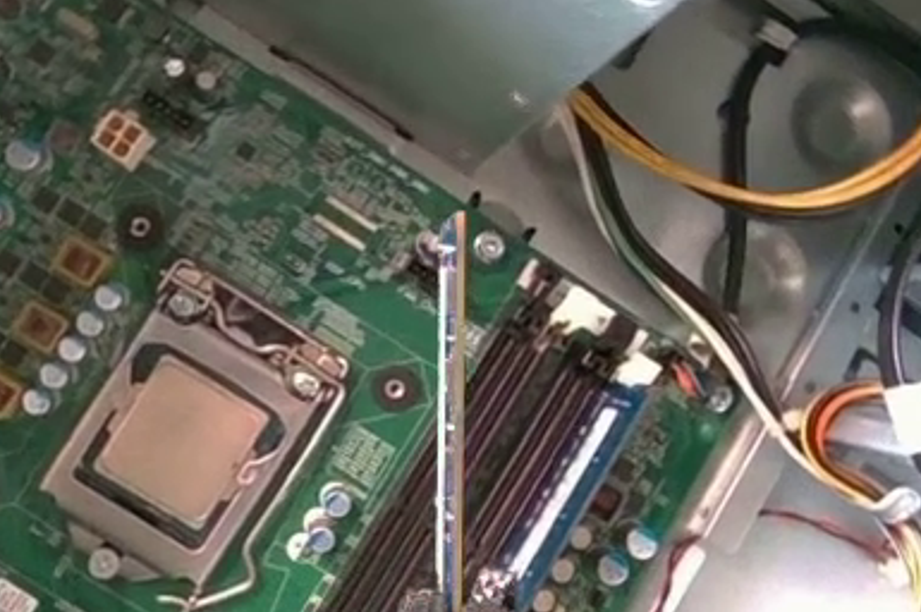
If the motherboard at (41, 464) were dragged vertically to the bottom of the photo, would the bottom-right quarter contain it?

no

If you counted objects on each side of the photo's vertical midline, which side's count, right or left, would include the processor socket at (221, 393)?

left

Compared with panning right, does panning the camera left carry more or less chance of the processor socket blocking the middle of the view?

more

